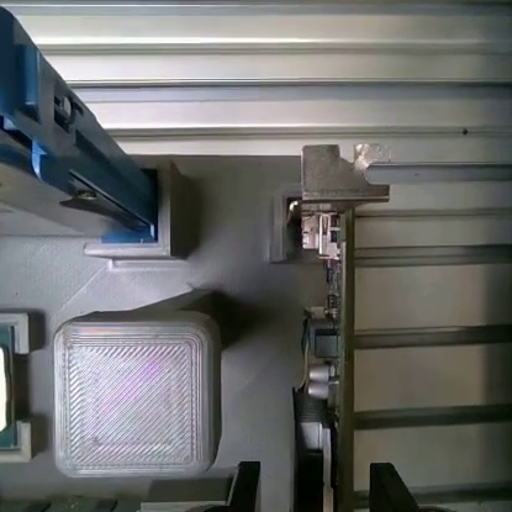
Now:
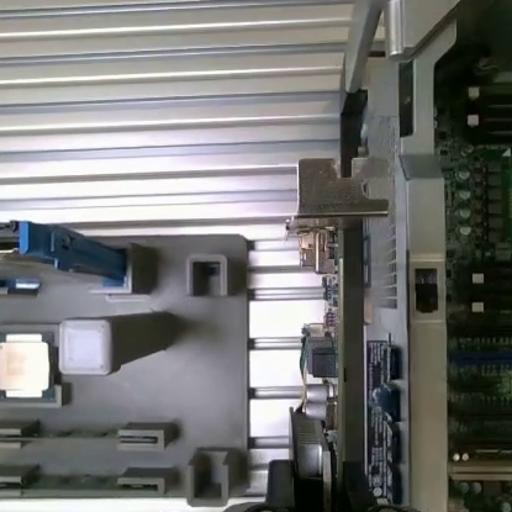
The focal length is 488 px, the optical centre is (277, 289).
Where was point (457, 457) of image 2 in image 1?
out of view
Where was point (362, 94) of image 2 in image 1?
out of view
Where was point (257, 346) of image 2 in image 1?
[364, 342]
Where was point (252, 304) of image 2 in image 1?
[360, 274]
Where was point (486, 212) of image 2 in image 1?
out of view
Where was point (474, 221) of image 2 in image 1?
out of view
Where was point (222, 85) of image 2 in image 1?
out of view
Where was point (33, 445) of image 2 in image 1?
out of view
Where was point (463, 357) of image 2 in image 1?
out of view
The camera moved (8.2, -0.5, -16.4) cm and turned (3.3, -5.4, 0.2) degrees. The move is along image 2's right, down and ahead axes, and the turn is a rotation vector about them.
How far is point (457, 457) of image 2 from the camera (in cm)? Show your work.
Same point in image 1: out of view, so can't triangulate
Estimated depth: about 35.8 cm
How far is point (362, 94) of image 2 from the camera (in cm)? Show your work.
Same point in image 1: out of view, so can't triangulate
Estimated depth: about 33.6 cm
